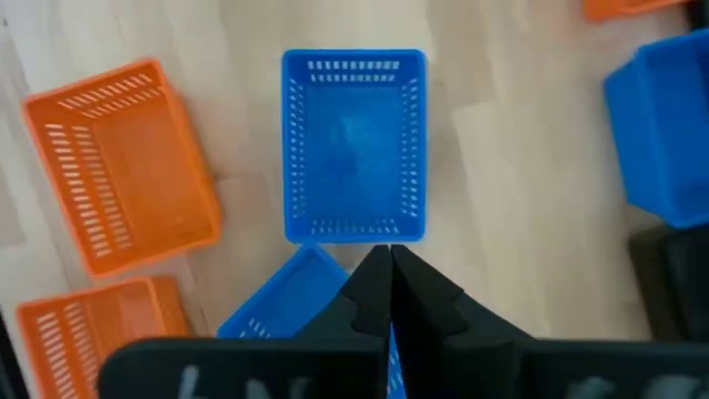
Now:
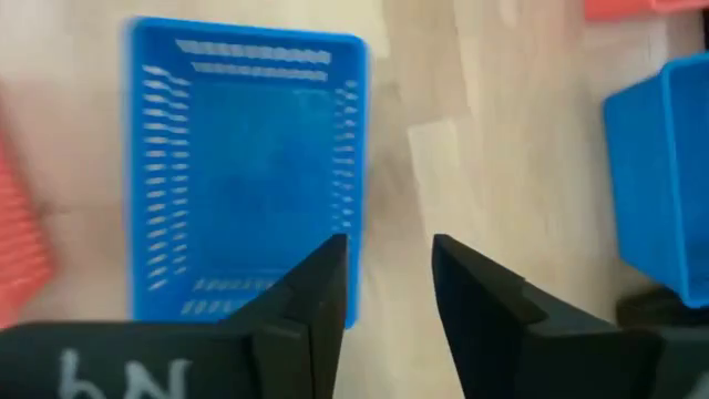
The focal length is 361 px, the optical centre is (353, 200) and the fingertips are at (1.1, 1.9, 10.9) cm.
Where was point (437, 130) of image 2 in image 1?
[474, 111]
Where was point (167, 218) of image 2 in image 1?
[298, 183]
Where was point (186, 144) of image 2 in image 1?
[304, 134]
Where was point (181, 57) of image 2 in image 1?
[307, 72]
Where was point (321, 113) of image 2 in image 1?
[392, 105]
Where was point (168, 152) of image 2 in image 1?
[297, 140]
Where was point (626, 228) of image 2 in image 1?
[630, 178]
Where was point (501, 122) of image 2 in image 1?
[522, 103]
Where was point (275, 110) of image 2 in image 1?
[361, 105]
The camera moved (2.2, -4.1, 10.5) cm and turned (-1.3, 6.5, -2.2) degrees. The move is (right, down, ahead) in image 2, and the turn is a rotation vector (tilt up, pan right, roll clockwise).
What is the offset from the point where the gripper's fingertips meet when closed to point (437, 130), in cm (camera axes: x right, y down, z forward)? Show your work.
Match in image 1: (474, 111)
Lens distortion: small
Corrected for the turn = (474, 111) rotated by (1.3, -6.5, 2.2) degrees = (434, 109)
Shift in y = 109 - 130 = -21 px
Pixels from centre = 109 - 200 = -91 px
Depth = (focal length * move down - pixels from centre * move ahead) / shift = (361 * (-4.1) - (-91) * 10.5) / (-21) = (-1480.1 - (-955.5)) / (-21) = -524.6 / (-21) = 25.0 cm
Right of the camera = (x - centre x) * depth / focal length = (437 - 353) * 25.0 / 361 = 5.8 cm
Down from the camera = (y - centre y) * depth / focal length = (130 - 200) * 25.0 / 361 = -4.8 cm
From the fingertips = (right, down, depth) - fingertips = (5.8, -4.8, 25.0) - (1.1, 1.9, 10.9) = (4.7, -6.7, 14.1) cm
Between the fingers? no
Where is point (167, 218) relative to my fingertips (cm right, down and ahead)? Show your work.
Match in image 1: (298, 183)
Lens distortion: small
Corrected for the turn = (298, 183) rotated by (1.3, -6.5, 2.2) degrees = (256, 171)
Shift in x = 256 - 167 = 89 px
Pixels from centre = 256 - 353 = -97 px
Depth = (focal length * move right - pixels from centre * move ahead) / shift = (361 * 2.2 - (-97) * 10.5) / 89 = (794.2 - (-1018.5)) / 89 = 1812.7 / 89 = 20.4 cm
Right of the camera = (x - centre x) * depth / focal length = (167 - 353) * 20.4 / 361 = -10.5 cm
Down from the camera = (y - centre y) * depth / focal length = (218 - 200) * 20.4 / 361 = 1.0 cm
From the fingertips = (right, down, depth) - fingertips = (-10.5, 1.0, 20.4) - (1.1, 1.9, 10.9) = (-11.6, -0.9, 9.5) cm
Between the fingers? no
